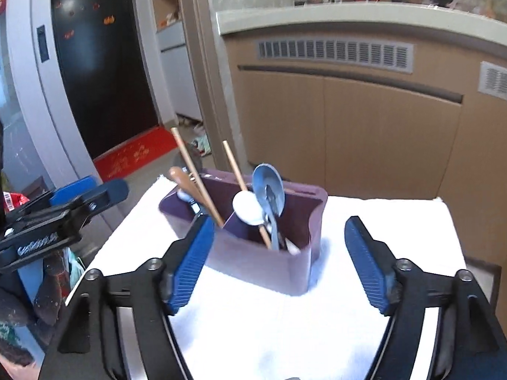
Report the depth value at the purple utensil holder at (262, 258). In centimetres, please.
20.7 centimetres
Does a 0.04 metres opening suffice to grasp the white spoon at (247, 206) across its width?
yep
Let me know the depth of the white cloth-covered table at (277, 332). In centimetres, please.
20.2 centimetres
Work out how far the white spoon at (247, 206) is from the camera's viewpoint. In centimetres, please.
25.4 centimetres
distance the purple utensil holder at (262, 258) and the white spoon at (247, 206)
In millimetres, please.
65 millimetres
